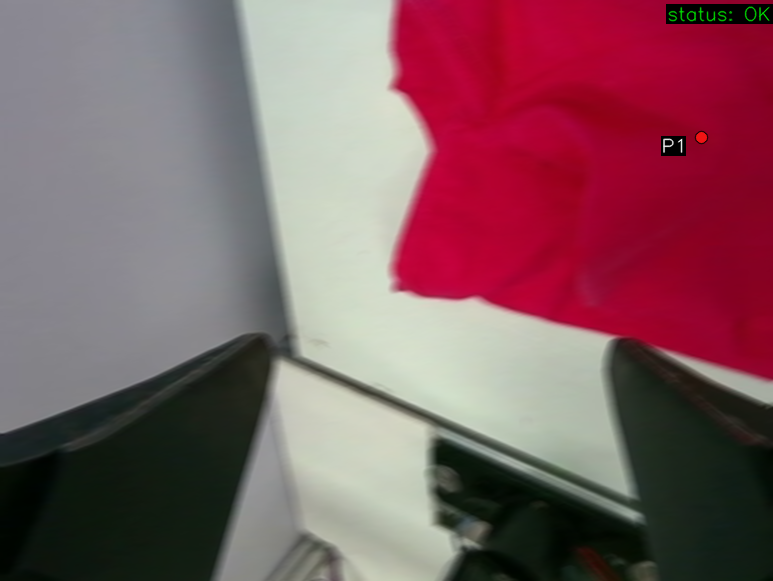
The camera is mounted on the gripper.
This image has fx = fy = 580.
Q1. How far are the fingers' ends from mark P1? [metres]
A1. around 0.185m

